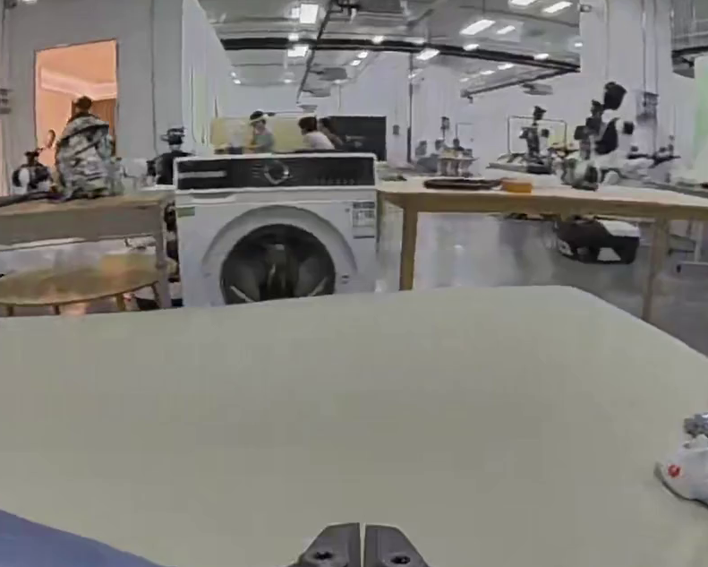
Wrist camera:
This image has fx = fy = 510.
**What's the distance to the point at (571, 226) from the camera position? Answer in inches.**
161.8 in.

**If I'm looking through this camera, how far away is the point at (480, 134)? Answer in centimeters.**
790.6 cm.

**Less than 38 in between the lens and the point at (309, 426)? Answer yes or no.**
Yes.

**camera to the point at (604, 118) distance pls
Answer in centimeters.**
385.1 cm.

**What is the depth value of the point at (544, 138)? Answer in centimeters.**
634.3 cm.

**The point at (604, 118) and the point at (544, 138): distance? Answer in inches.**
101.8 in.

